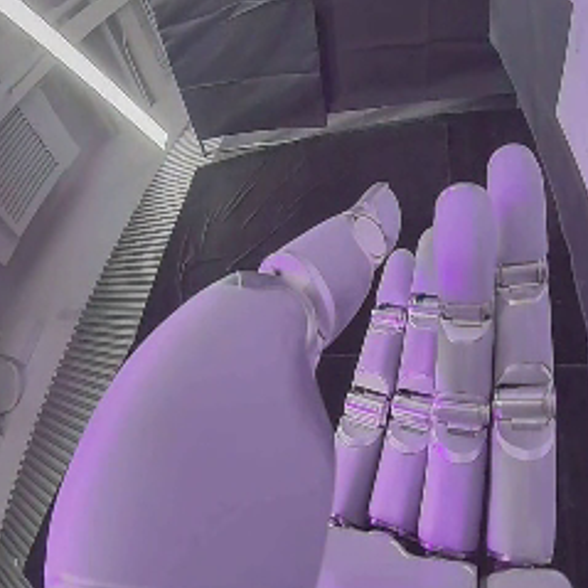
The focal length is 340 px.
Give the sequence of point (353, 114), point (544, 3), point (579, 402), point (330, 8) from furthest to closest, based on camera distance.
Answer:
point (353, 114) → point (330, 8) → point (579, 402) → point (544, 3)

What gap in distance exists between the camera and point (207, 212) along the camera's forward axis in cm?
136.2

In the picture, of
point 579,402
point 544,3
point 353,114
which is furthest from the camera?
point 353,114

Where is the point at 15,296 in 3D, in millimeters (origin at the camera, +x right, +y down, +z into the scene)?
(-1519, -23, 1479)

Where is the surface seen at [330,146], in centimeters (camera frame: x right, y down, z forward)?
(14.7, -47.9, 131.4)

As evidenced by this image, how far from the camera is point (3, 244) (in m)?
1.488

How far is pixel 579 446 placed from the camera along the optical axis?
1.746 feet

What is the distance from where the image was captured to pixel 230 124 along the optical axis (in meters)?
1.309

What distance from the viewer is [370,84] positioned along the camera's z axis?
46.39 inches

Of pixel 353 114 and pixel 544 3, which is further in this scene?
pixel 353 114

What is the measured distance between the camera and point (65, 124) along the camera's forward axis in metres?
1.772

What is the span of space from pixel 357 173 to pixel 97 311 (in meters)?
1.265

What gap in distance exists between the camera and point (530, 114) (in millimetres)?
401

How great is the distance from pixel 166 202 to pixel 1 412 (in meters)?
1.209

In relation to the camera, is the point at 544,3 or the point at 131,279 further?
the point at 131,279

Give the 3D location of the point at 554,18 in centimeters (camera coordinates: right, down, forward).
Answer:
(29.2, -26.0, 27.0)

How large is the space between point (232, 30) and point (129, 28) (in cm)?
167.3

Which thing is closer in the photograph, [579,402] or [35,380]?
[579,402]

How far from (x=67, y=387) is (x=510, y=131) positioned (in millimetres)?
2029

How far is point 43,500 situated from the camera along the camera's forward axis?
107.9cm

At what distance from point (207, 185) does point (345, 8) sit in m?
0.822

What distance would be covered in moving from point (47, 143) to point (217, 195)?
1278 mm

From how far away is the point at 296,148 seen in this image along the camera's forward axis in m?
1.379
